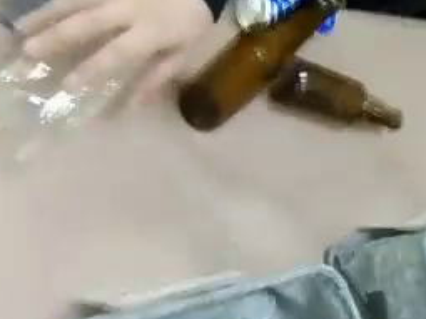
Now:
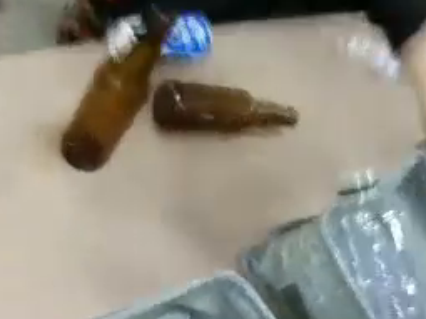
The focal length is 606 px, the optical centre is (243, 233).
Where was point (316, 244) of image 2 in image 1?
[414, 258]
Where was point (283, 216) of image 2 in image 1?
[373, 219]
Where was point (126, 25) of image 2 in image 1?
out of view
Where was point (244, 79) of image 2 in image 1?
[356, 72]
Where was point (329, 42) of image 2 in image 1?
out of view
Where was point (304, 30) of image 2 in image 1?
[415, 37]
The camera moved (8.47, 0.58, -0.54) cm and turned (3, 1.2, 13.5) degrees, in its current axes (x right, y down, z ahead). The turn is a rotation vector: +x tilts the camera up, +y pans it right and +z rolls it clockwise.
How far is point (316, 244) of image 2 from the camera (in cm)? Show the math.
In image 1: (414, 258)
Lens distortion: too large to triangulate
Estimated depth ≈ 54.6 cm
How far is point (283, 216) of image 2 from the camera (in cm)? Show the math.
In image 1: (373, 219)
Lens distortion: small
With the camera's turn undone = (373, 219) rotated by (-3, -1.2, -13.5) degrees = (357, 222)
Disparity in x = 357 - 283 = 74 px
Pixels from centre = 357 - 243 = 114 px
Depth = (focal length · move right - pixels from centre · move ahead) / disparity = (606 · 8.47 - 114 · (-0.54)) / 74 = (5132.82 - (-61.56)) / 74 = 5194.38 / 74 = 70.2 cm
